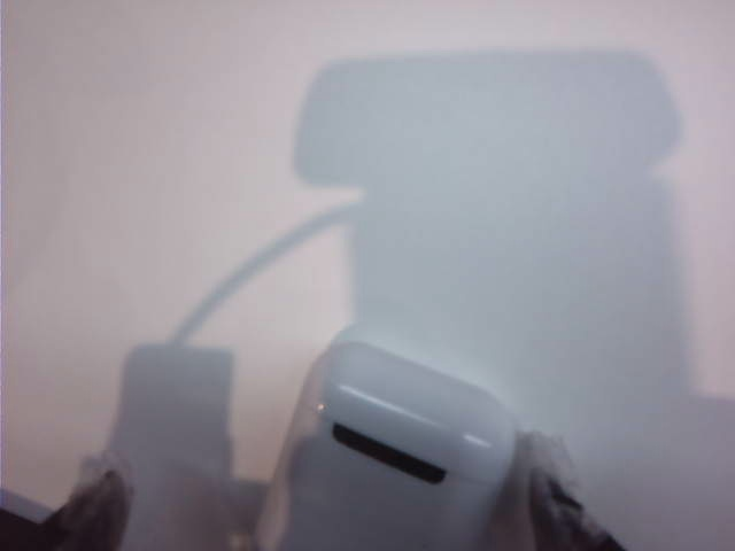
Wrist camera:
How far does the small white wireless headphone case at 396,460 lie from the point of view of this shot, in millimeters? 101
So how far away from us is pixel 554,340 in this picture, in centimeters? 11.6
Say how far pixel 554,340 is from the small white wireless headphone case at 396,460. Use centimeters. 4.4
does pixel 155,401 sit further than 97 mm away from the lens Yes.
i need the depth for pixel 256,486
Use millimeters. 129
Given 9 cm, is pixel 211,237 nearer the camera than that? No.
